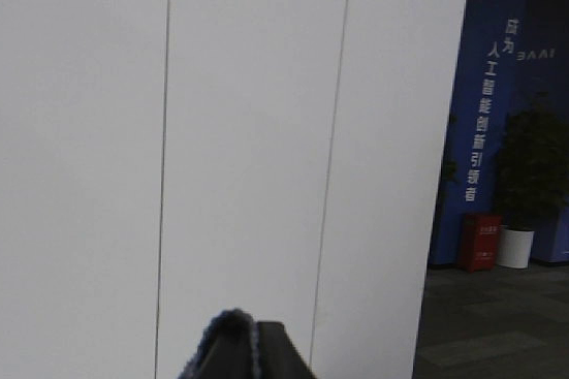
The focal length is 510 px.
i need the depth for the potted plant
Round it. Seen from the camera, the potted plant lies at a depth of 493 cm.
I need the length of the red box. Round it. At full length, the red box measures close to 56 cm.
Give me the width of the red box, please. Round it. Width-wise, the red box comes in at 36 cm.
